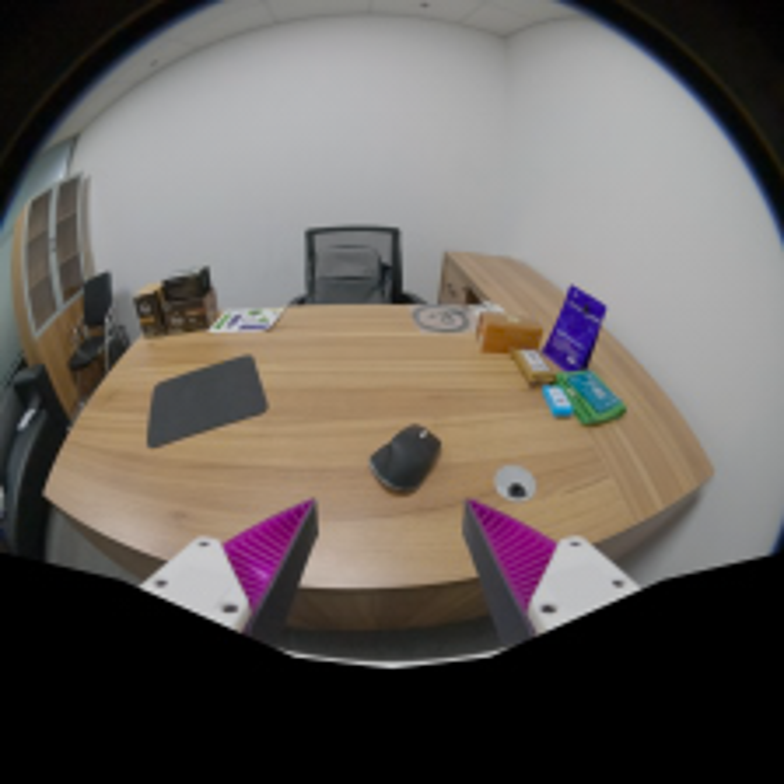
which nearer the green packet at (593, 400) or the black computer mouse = the black computer mouse
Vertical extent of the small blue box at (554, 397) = 0.023 m
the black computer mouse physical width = 0.073 m
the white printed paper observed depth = 0.782 m
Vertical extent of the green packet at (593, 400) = 0.038 m
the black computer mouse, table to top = 0.047 m
